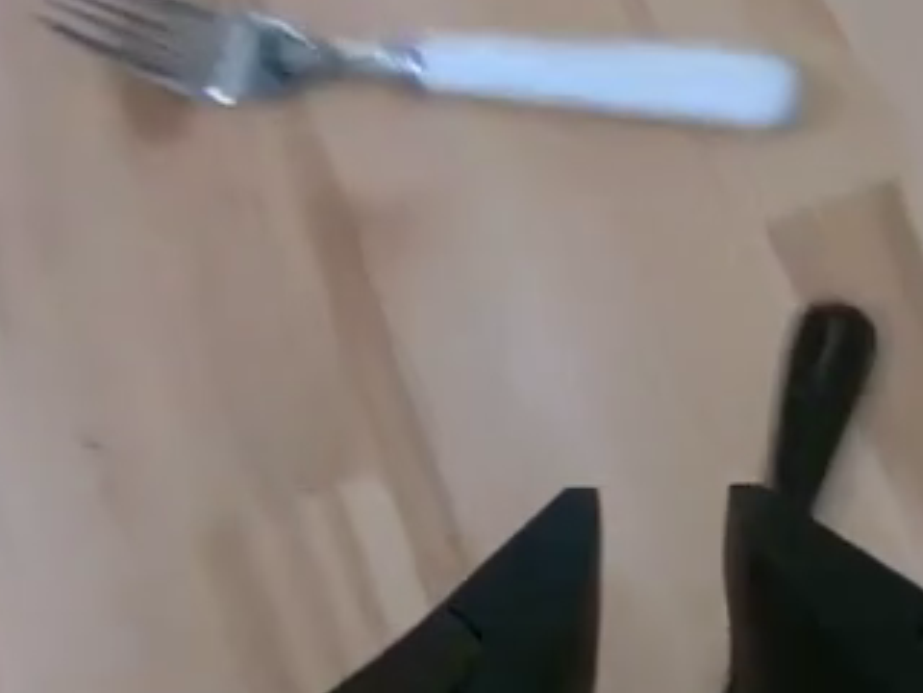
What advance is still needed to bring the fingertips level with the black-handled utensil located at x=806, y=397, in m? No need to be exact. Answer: 0.07 meters
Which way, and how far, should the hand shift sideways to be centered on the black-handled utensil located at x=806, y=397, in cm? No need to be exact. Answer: right by 3 centimeters
